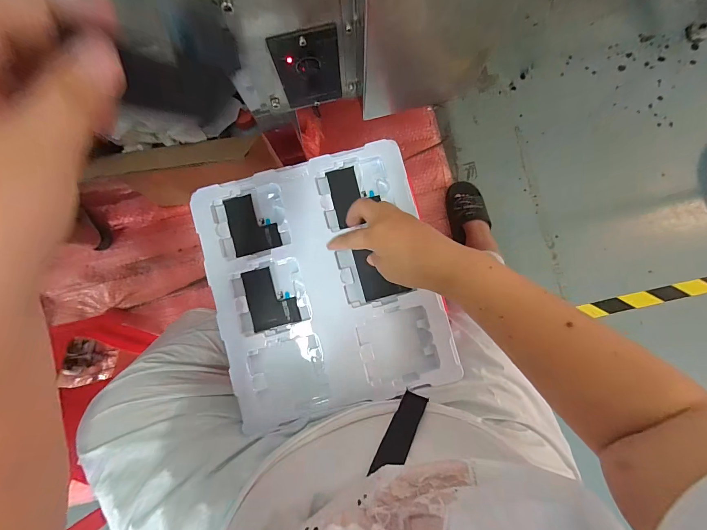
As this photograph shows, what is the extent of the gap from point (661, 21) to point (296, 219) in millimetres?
1358

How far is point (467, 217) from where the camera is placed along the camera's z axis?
0.88 metres

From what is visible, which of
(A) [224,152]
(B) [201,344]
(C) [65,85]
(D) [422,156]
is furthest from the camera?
(D) [422,156]

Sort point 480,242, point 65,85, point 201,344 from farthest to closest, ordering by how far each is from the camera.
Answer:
point 480,242 → point 201,344 → point 65,85

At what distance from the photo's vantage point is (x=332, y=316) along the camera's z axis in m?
0.42

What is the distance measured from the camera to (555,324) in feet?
0.81

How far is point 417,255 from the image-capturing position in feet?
0.96

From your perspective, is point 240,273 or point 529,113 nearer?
point 240,273

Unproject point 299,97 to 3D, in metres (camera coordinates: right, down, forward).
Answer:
(-0.057, -0.177, 0.345)

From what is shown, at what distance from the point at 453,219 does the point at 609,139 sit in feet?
1.75

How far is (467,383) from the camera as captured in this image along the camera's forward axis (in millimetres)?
407

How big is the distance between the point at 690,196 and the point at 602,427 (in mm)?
1119

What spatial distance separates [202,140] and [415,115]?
0.58 meters

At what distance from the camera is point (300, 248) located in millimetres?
418

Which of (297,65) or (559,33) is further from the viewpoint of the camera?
(559,33)

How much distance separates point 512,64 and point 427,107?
30.8 centimetres

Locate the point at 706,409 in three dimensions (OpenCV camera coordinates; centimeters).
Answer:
(22.0, 9.0, 20.3)

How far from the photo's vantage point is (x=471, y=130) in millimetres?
987

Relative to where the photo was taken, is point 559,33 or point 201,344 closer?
point 201,344

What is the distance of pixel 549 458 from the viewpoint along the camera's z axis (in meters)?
0.36

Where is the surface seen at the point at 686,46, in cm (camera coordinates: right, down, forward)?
(100.5, -66.0, 98.5)

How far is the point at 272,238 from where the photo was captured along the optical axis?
422mm

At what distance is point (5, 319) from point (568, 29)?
1398 millimetres
